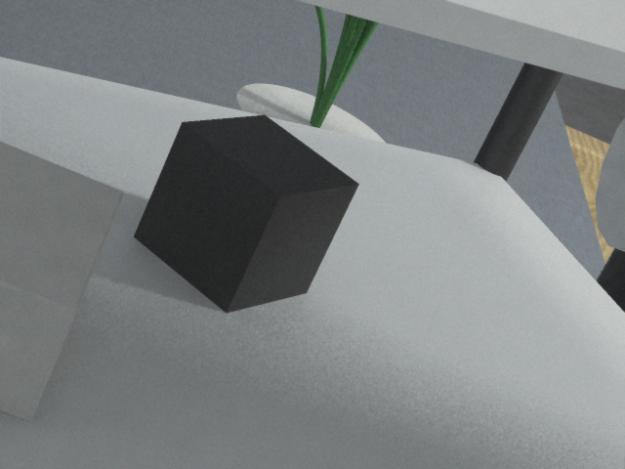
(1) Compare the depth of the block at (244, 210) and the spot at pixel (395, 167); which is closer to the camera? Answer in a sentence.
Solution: Of the spot at pixel (395, 167) and the block at (244, 210), the one nearer the lens is the block at (244, 210).
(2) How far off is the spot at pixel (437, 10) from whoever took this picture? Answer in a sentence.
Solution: The distance from the camera to the spot at pixel (437, 10) is 32.1 cm.
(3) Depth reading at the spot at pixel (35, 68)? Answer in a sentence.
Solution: From where the picture was taken, the spot at pixel (35, 68) is about 63.9 cm away.
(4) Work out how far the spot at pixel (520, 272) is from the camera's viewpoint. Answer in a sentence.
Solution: The z-distance from the camera to the spot at pixel (520, 272) is 66.5 cm.
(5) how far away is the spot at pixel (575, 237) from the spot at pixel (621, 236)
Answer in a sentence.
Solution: The straight-line distance between the spot at pixel (621, 236) and the spot at pixel (575, 237) is 40.4 cm.
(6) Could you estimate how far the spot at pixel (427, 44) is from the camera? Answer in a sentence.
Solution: In this image, the depth of the spot at pixel (427, 44) is roughly 156.4 cm.
